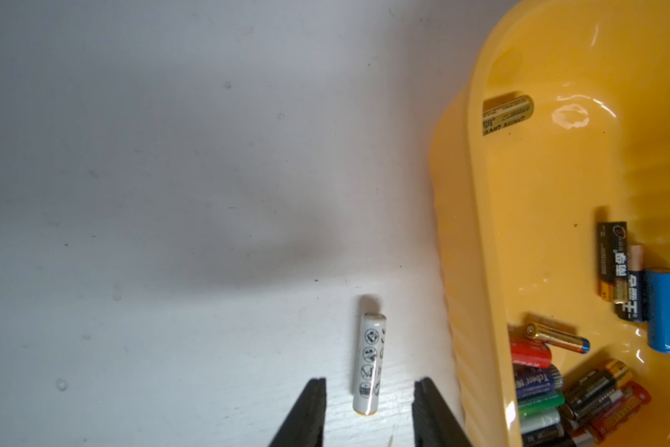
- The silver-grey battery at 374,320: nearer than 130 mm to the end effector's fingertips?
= yep
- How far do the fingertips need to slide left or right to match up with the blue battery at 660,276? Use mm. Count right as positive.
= +176
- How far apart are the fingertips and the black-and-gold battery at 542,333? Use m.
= 0.126
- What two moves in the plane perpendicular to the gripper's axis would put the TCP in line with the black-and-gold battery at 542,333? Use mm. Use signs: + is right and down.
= [+105, +36]
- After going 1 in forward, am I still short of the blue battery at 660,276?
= yep
